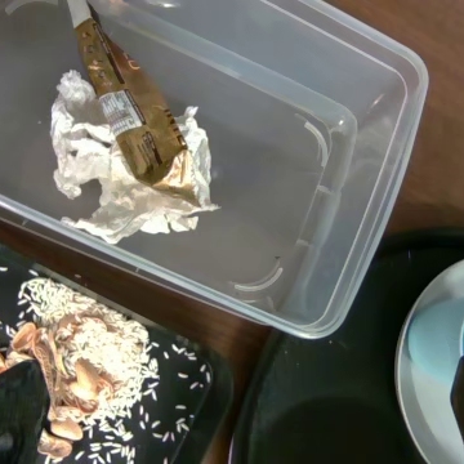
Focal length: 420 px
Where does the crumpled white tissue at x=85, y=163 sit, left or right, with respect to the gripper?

I'd say left.

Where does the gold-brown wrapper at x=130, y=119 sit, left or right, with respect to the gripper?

I'd say left.

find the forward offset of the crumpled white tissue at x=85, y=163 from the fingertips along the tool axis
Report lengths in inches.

7.5in forward.

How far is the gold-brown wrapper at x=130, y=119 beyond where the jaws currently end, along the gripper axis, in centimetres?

Something like 20.4cm.

